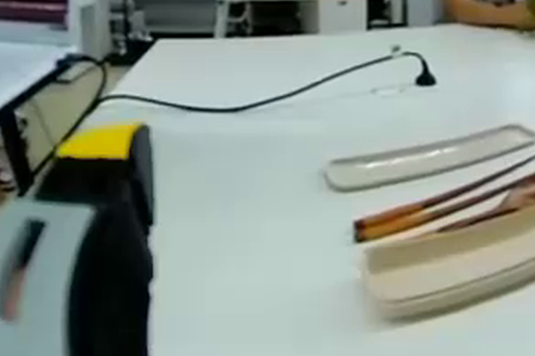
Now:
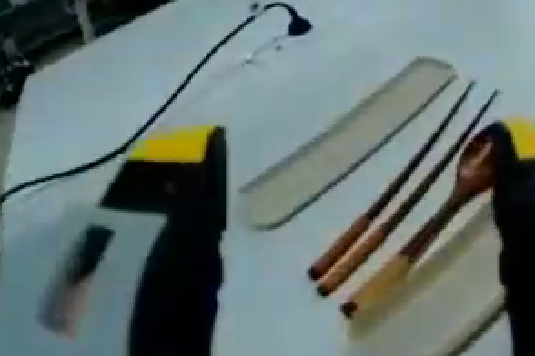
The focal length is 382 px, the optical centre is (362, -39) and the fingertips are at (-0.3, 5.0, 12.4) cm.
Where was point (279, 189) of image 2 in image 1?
[362, 170]
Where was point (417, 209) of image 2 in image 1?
[465, 211]
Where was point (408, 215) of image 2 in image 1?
[456, 212]
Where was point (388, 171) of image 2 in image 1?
[453, 184]
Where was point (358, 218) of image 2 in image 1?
[413, 202]
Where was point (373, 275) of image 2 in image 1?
[407, 238]
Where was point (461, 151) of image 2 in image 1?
[515, 187]
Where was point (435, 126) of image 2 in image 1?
[503, 168]
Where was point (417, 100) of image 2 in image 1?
[496, 150]
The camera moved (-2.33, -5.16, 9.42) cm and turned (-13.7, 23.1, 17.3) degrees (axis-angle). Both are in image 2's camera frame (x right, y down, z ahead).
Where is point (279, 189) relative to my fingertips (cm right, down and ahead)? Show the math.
Match in image 1: (362, 170)
Lens distortion: too large to triangulate
Depth ≈ 27.0 cm
Right of the camera ≈ -6.9 cm
Down from the camera ≈ 19.0 cm
From the fingertips = (right, down, depth) − fingertips = (-6.9, 19.0, 27.0) − (-0.3, 5.0, 12.4) = (-6.6, 14.0, 14.6) cm
Would closing now pinch that exact spot? no
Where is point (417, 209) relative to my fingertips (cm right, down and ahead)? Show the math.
Match in image 1: (465, 211)
Lens distortion: large, but it mostly cancels out here
Corrected for the turn = (465, 211) rotated by (13.7, -23.1, -17.3) degrees = (354, 75)
Disparity in y = 75 − 209 = -134 px
Pixels from centre = 75 − (-39) = 114 px
Depth = (focal length × move down − pixels from centre × move ahead) / disparity = (382 × (-5.16) − 114 × 9.42) / (-134) = (-1971.12 − 1073.88) / (-134) = -3045 / (-134) = 22.7 cm
Right of the camera ≈ 3.9 cm
Down from the camera ≈ 17.6 cm
From the fingertips = (right, down, depth) − fingertips = (3.9, 17.6, 22.7) − (-0.3, 5.0, 12.4) = (4.2, 12.6, 10.3) cm
Would closing now pinch that exact spot? no
